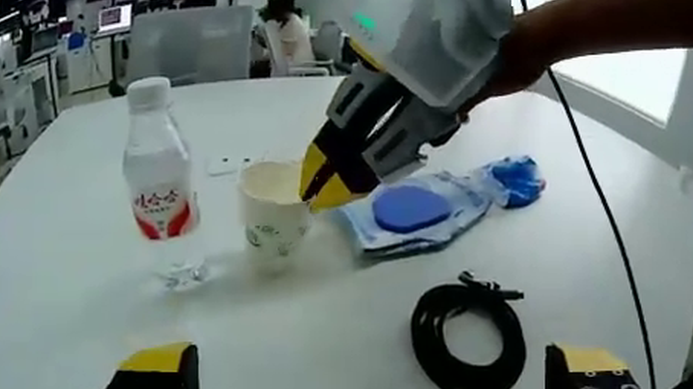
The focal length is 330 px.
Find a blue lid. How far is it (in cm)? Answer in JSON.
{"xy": [406, 208], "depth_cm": 38.5}
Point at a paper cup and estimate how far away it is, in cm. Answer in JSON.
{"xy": [273, 211], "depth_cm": 24.9}
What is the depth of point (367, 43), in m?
0.150
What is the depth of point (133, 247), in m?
0.273
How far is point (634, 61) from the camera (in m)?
1.670
